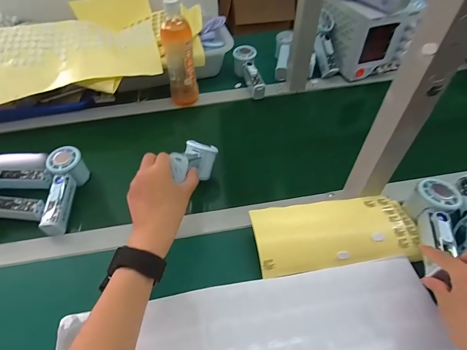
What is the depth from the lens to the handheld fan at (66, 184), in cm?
52.1
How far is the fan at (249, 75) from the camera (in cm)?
71.7
